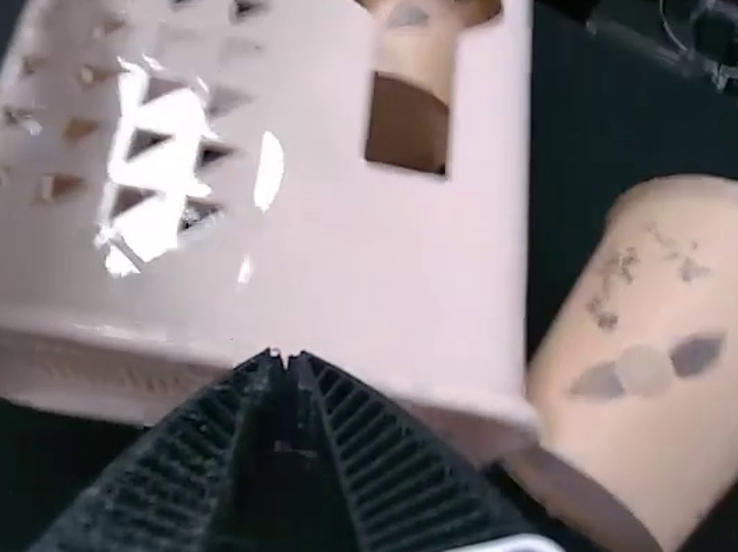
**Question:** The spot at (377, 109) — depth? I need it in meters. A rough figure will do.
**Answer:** 0.18 meters.

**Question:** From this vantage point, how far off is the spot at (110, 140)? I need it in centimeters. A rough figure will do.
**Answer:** 16 centimeters.

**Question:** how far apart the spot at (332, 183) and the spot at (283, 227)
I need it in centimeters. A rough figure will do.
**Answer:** 2 centimeters.

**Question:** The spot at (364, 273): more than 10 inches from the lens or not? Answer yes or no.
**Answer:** No.

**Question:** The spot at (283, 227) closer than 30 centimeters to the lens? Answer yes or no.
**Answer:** Yes.

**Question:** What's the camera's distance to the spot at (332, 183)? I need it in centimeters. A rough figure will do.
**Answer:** 16 centimeters.

